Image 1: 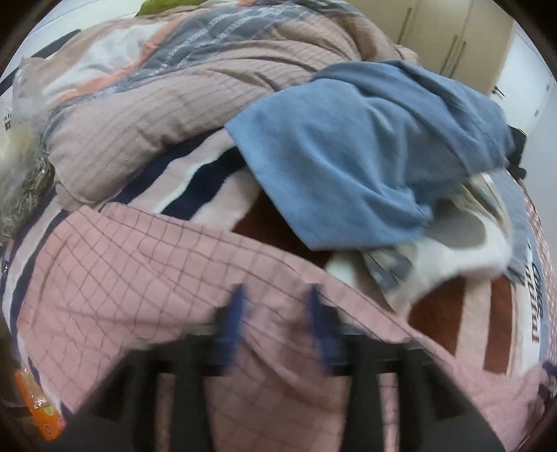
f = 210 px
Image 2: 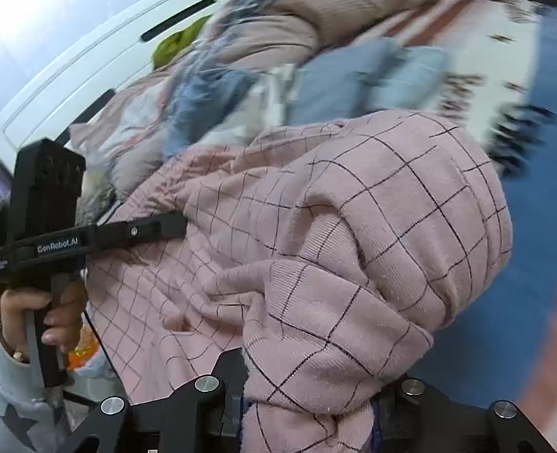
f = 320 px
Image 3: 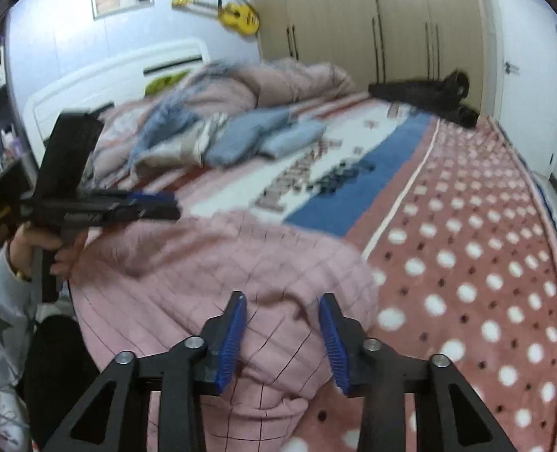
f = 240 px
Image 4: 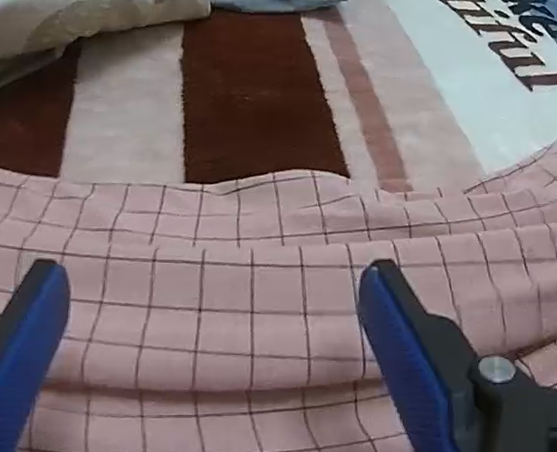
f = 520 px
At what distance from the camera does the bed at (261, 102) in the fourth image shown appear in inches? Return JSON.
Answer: {"result_in": 10.2}
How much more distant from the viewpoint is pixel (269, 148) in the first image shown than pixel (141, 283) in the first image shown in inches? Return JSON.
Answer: {"result_in": 1.0}
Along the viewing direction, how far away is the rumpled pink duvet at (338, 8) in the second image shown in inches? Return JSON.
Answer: {"result_in": 28.8}
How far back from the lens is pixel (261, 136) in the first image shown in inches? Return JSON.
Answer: {"result_in": 6.1}
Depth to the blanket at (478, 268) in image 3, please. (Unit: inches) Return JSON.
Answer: {"result_in": 6.7}
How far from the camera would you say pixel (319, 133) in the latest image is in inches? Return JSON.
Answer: {"result_in": 9.9}
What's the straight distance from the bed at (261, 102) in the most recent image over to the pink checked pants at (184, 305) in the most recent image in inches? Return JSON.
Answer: {"result_in": 5.3}
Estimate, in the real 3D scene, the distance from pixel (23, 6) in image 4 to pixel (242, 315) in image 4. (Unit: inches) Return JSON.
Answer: {"result_in": 7.0}
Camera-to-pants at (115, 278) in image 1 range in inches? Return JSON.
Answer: {"result_in": 4.8}
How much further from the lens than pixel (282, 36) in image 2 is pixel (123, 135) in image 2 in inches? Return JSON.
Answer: {"result_in": 6.7}
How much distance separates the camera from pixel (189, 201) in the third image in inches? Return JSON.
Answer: {"result_in": 14.2}
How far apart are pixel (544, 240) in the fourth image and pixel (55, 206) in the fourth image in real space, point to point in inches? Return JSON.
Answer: {"result_in": 7.6}
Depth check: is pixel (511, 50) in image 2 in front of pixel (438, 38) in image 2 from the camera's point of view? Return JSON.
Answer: {"result": true}
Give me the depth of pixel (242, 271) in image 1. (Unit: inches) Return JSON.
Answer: {"result_in": 5.3}
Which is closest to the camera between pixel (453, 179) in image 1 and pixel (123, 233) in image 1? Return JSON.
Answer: {"result": "pixel (453, 179) in image 1"}
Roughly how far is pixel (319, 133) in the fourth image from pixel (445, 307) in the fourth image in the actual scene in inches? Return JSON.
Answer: {"result_in": 4.7}
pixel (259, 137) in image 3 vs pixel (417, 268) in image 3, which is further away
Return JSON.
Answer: {"result": "pixel (259, 137) in image 3"}
